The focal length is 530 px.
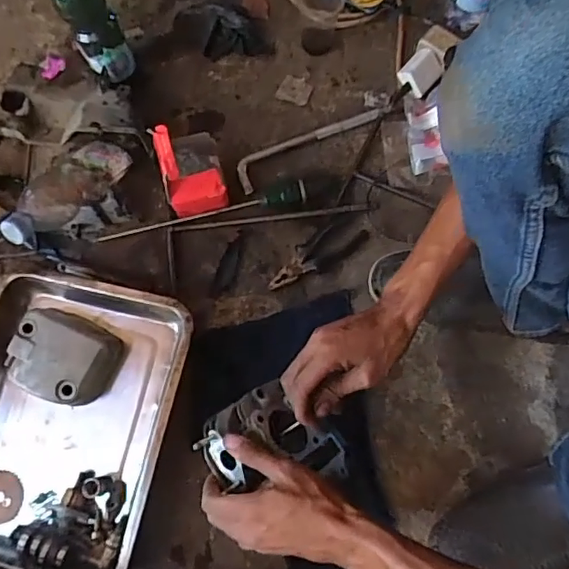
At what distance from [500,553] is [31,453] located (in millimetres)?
570

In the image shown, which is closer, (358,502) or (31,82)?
(358,502)

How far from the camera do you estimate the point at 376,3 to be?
0.843 meters

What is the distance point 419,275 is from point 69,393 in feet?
1.421

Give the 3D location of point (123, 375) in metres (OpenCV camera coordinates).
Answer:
(-0.212, 0.121, 0.699)

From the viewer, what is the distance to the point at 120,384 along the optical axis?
69.7cm

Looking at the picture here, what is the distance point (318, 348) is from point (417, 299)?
0.110m

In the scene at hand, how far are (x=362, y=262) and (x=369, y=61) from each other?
0.349m

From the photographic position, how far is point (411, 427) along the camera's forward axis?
2.217 ft

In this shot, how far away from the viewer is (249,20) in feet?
2.683

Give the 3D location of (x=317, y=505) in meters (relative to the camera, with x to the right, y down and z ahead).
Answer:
(0.030, 0.199, 0.479)

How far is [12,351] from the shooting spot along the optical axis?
650 millimetres

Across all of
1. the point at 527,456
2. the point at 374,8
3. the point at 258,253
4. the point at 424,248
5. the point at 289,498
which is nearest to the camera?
the point at 289,498

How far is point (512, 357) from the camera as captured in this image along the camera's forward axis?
0.673 meters

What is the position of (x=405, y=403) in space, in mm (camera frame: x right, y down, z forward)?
(156, 154, 684)

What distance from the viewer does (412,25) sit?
83.6 cm

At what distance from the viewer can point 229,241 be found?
29.57 inches

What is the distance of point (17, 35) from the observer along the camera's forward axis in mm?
845

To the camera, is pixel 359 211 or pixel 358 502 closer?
pixel 358 502

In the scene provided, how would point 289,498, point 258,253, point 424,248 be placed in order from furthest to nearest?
1. point 258,253
2. point 424,248
3. point 289,498

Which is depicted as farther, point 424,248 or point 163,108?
point 163,108

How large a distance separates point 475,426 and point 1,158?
0.780 metres

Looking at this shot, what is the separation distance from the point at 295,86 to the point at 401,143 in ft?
0.628
